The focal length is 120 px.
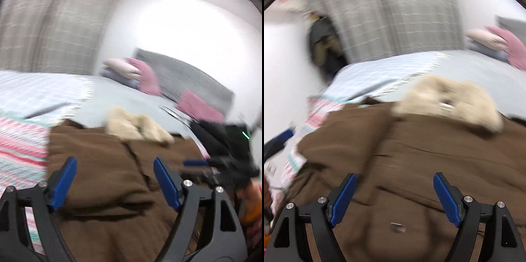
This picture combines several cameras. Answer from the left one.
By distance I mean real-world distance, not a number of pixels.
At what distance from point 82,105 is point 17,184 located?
43.4cm

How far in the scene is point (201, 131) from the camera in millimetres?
862

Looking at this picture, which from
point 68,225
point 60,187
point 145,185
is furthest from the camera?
point 145,185

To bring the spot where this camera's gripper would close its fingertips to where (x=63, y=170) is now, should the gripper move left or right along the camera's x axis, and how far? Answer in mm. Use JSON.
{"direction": "left", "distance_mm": 37}

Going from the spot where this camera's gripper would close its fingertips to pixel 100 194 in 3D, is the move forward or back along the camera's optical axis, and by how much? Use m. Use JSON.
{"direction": "forward", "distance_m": 0.037}

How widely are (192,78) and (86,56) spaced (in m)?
1.91

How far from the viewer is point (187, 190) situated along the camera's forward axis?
7.0 centimetres

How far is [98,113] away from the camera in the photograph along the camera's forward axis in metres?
0.49

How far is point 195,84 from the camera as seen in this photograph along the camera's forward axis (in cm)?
159.4

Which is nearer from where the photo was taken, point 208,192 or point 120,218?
point 208,192

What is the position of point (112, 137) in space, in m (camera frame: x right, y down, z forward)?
(-0.049, 0.018, 0.321)

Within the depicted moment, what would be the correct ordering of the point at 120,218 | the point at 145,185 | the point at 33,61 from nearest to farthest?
the point at 120,218
the point at 145,185
the point at 33,61

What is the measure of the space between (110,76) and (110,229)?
5.438 ft

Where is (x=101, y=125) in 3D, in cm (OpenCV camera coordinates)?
(-10.0, -1.7, 40.9)

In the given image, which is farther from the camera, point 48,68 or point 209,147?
point 48,68

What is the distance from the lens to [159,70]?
1.85 m

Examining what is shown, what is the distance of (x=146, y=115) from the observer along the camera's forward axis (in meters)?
0.49

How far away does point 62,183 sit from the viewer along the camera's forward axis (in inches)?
2.88

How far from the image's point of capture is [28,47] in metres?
1.04

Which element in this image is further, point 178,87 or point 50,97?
point 178,87

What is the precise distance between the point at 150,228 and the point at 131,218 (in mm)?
39

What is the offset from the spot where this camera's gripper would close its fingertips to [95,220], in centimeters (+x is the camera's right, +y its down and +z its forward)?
(-3.2, 9.6, 1.2)

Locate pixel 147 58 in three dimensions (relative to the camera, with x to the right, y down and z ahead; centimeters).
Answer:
(32.0, -129.7, 194.6)

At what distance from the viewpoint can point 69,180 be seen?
0.287 feet

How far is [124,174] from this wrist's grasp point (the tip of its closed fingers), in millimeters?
104

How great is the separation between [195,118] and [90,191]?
1.53 m

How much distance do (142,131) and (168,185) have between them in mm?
363
